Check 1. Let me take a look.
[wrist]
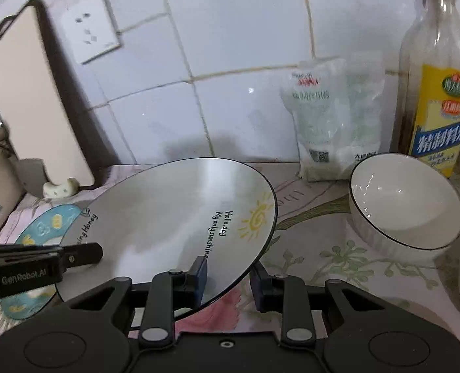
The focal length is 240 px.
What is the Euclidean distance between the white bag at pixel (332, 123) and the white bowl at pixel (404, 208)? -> 12.0 centimeters.
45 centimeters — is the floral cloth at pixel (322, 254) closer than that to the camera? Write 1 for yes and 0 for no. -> 1
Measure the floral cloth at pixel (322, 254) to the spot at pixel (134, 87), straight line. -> 32.2 centimeters.
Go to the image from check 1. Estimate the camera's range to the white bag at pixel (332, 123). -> 23.9 centimeters.
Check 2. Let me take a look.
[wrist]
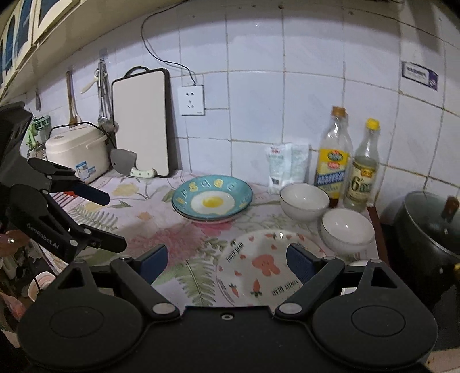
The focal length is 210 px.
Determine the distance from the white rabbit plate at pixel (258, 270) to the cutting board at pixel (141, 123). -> 60.9 centimeters.
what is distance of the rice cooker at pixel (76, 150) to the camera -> 62.3 centimeters.
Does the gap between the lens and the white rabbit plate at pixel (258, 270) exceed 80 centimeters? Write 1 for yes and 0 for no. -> 0
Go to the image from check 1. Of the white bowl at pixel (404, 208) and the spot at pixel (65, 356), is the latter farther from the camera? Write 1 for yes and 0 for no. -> 0
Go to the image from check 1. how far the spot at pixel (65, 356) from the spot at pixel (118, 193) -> 22.1 centimeters.
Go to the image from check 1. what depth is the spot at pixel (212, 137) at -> 34.8 centimeters.
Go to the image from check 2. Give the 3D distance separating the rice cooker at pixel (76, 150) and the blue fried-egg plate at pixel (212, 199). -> 53.7 centimeters.
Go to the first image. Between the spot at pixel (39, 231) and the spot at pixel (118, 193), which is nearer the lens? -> The spot at pixel (118, 193).
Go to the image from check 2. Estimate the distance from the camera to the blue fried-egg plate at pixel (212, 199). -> 56.9 centimeters.
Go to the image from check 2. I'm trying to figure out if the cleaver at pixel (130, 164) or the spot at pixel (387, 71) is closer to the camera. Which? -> The spot at pixel (387, 71).
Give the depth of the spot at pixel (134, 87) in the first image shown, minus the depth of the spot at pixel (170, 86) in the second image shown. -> -28.2 centimeters.
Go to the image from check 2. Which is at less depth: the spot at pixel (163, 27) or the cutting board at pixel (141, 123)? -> The spot at pixel (163, 27).
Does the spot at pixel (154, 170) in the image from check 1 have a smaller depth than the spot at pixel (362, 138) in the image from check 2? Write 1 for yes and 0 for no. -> 1
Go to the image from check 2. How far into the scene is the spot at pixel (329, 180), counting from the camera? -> 49.6 centimeters.
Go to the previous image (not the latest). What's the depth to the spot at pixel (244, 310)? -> 19.3 centimeters.
